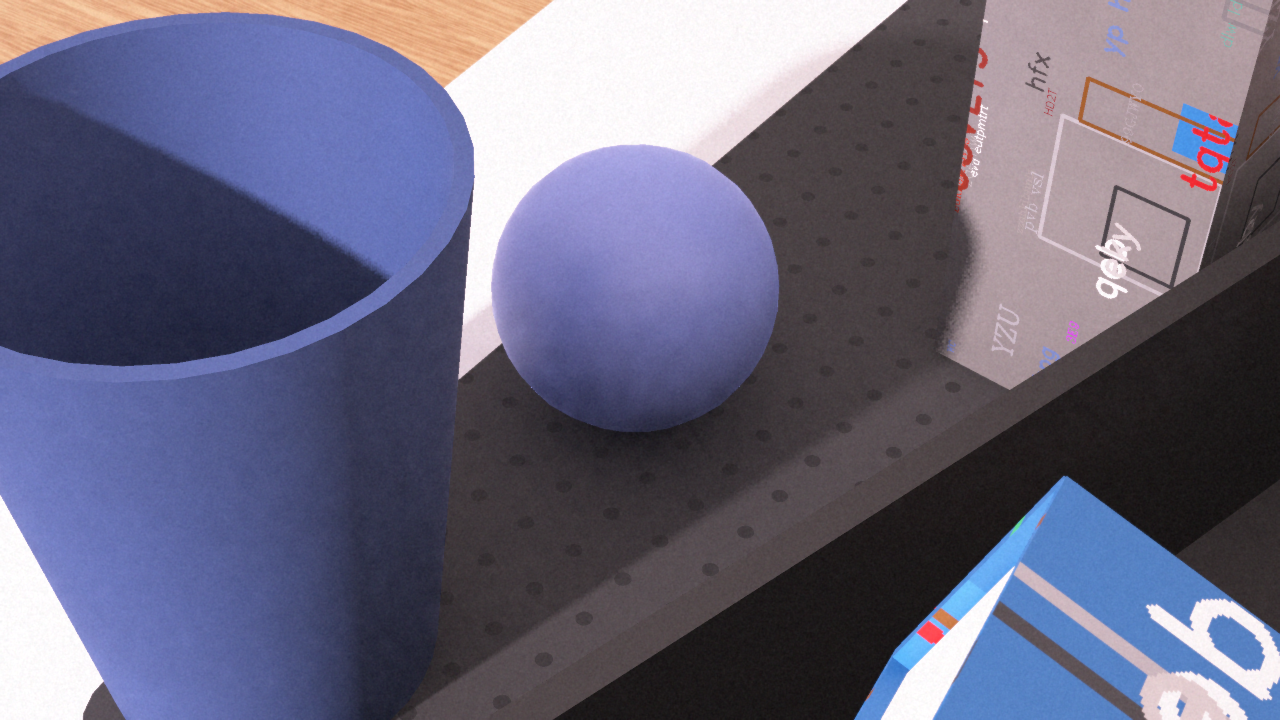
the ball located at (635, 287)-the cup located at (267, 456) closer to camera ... The cup
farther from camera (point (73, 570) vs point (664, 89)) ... Point (664, 89)
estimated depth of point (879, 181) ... 17 inches
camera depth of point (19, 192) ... 12 inches
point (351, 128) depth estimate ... 12 inches
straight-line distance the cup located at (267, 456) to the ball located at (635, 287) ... 4 inches
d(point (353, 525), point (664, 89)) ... 9 inches
